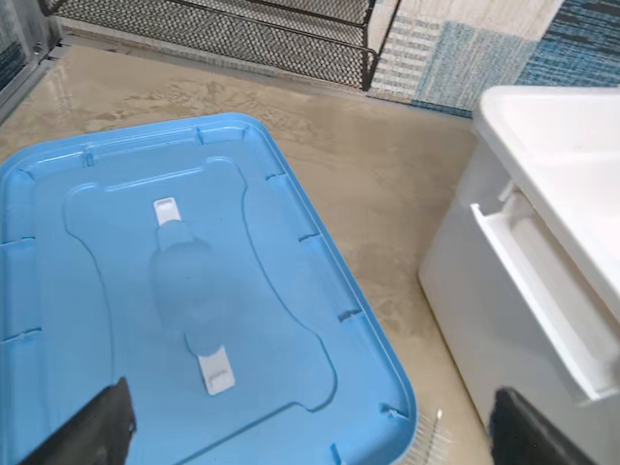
<question>What depth would a depth sensor at the camera report for the blue lid located at x=168, y=274?</question>
<answer>31.2 centimetres</answer>
<question>I'm trying to tell which is farther from the camera, the spot at x=370, y=419 or the spot at x=502, y=423.</question>
<answer>the spot at x=370, y=419</answer>
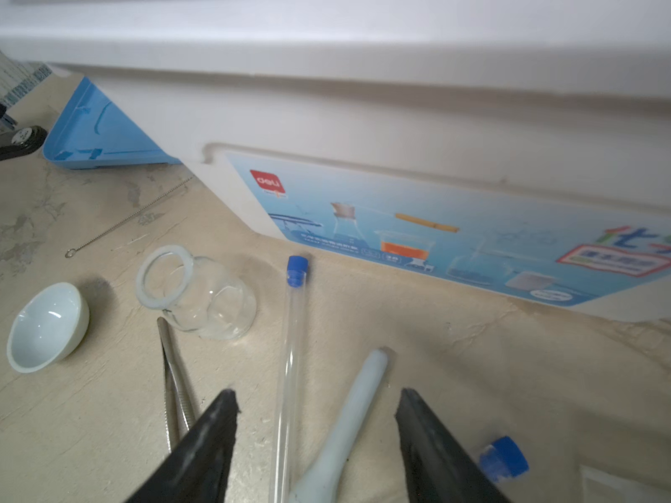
<question>What depth would a depth sensor at the camera report for the spot at x=130, y=261?</question>
<answer>24.8 centimetres</answer>
<question>I'm trying to tell which is farther from the camera, the pale pestle located at x=338, y=431 or the small white bowl located at x=45, y=327.</question>
<answer>the small white bowl</answer>
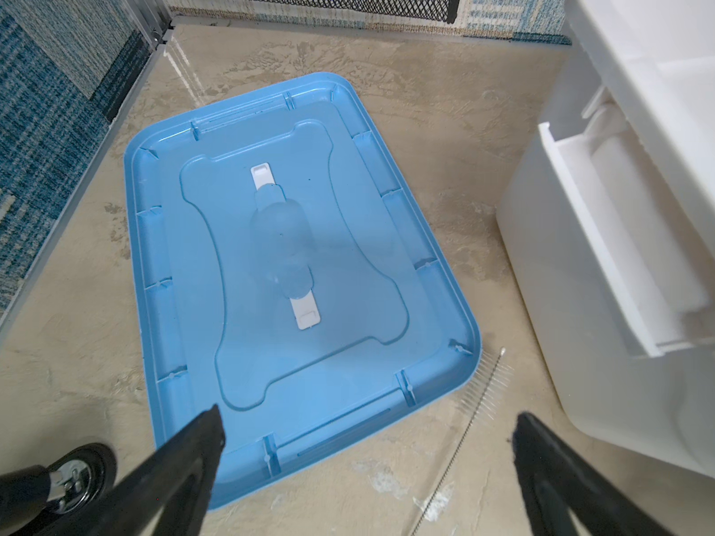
<question>What depth would a depth sensor at the camera report for the spot at x=710, y=52?</question>
<answer>17.4 centimetres</answer>
<question>I'm trying to tell which is farther from the camera, the spot at x=379, y=144 or the bristly thin rod located at x=485, y=392.</question>
<answer>the spot at x=379, y=144</answer>
